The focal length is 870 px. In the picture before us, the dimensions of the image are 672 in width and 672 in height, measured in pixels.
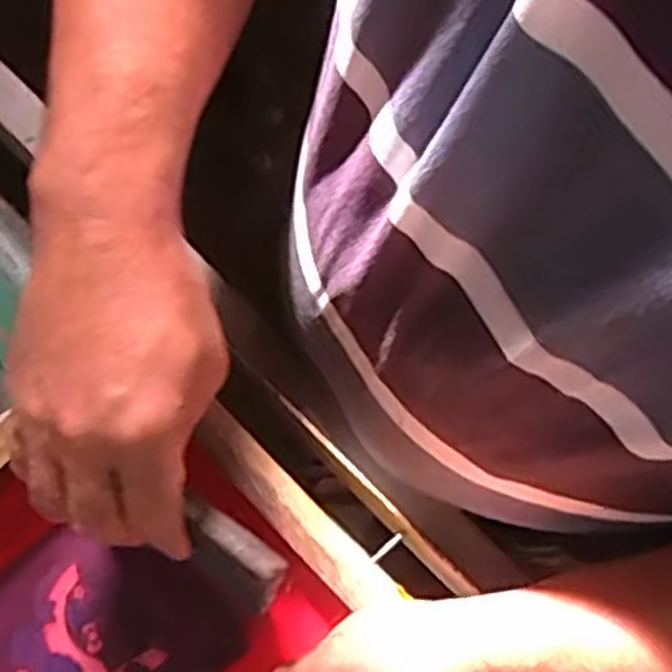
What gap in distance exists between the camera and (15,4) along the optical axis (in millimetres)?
1858

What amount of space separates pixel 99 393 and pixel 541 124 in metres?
0.195

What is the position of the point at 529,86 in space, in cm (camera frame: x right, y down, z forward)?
(6.1, -7.8, 28.6)

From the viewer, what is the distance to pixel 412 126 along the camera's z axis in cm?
33.8

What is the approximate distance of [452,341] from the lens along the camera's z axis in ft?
1.210

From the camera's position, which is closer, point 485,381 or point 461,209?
point 461,209

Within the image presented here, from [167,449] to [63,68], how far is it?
0.554 feet

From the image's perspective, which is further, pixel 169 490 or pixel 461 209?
pixel 169 490

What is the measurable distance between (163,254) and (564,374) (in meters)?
0.171

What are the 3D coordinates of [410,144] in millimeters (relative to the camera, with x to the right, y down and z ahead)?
(28, -72, 343)

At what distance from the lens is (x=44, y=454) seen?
0.370m

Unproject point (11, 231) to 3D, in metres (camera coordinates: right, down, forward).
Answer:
(-0.202, -0.064, 0.539)

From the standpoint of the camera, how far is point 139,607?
1.571 feet

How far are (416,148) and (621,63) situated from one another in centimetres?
9.2

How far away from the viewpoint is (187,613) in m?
0.477

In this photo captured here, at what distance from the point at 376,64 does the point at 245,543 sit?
21.0cm

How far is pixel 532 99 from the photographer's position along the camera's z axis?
0.289 m

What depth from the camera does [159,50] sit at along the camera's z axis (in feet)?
1.226

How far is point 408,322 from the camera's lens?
38.0 cm

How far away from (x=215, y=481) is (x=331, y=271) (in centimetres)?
13.7
